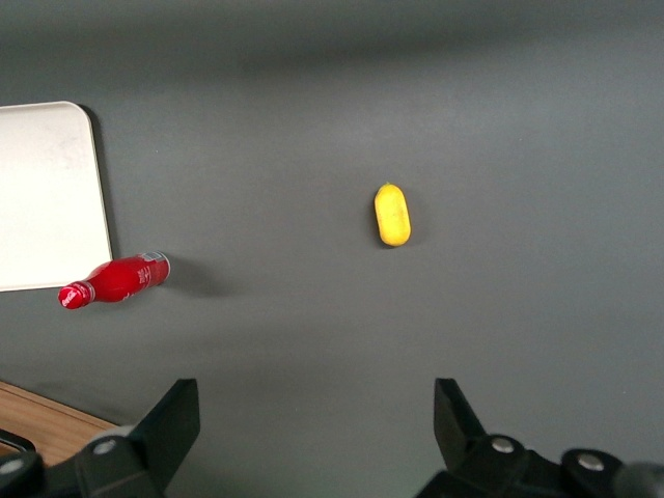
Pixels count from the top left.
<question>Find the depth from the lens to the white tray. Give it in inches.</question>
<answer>Around 23.5 inches</answer>
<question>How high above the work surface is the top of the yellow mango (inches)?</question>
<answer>Around 1.8 inches</answer>
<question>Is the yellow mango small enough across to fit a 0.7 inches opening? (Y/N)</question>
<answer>N</answer>
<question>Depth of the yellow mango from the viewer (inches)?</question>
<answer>Around 21.8 inches</answer>
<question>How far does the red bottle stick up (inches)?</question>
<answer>Around 7.1 inches</answer>
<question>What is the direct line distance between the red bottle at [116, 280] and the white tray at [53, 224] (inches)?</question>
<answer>Around 8.3 inches</answer>
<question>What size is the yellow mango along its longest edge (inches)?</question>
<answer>Around 3.5 inches</answer>
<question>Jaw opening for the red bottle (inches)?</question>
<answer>Around 1.9 inches</answer>
